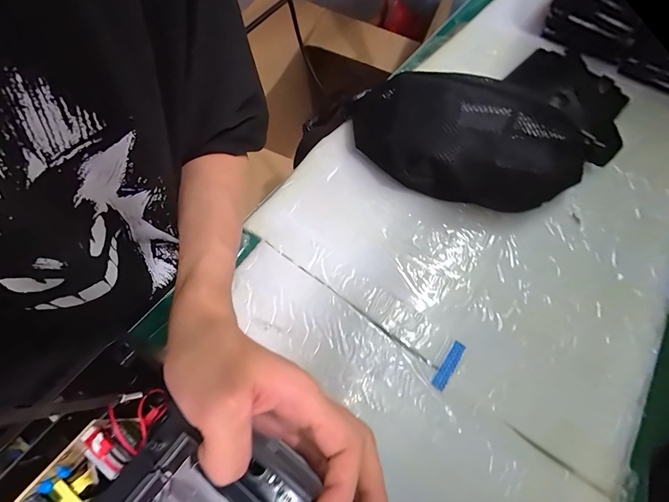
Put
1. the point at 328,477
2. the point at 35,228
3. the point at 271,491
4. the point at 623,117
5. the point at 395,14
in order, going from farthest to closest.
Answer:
the point at 395,14
the point at 623,117
the point at 35,228
the point at 271,491
the point at 328,477

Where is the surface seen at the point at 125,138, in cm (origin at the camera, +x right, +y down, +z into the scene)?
(-13.7, -7.4, 21.9)

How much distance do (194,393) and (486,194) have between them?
13.40 inches

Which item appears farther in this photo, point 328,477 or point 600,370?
point 600,370

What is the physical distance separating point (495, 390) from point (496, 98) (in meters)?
0.293

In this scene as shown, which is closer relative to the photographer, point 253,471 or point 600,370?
point 253,471

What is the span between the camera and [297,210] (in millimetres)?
392

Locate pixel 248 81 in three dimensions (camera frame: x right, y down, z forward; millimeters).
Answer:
(-77, -152, 300)

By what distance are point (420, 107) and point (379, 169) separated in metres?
0.083

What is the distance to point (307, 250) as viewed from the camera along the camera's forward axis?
0.360 metres

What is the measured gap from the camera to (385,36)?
1.165 metres

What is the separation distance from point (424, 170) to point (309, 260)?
0.543 feet

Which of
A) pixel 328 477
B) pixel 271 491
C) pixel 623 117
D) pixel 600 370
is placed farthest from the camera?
pixel 623 117

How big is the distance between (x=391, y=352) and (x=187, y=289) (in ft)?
0.653

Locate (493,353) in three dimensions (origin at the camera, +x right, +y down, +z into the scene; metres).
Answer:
(0.153, 0.098, 0.322)

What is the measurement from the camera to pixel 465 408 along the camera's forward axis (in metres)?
0.300

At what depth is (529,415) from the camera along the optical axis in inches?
11.84

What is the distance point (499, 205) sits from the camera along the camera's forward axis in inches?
14.41

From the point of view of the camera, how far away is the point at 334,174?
40.7cm

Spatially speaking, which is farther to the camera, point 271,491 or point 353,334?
point 353,334

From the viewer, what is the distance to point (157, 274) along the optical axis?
327mm

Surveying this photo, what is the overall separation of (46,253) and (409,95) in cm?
36.9

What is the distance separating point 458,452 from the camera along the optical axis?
286 millimetres
